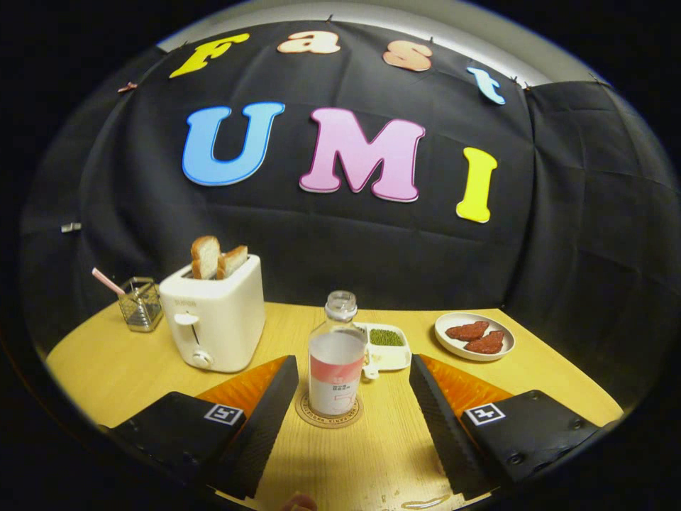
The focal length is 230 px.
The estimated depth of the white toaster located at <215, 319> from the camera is 265 mm.
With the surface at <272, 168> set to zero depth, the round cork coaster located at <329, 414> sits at -361 mm.
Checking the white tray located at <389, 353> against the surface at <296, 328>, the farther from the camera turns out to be the surface at <296, 328>.
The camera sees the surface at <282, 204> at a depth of 617 mm.
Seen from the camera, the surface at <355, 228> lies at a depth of 658 mm.
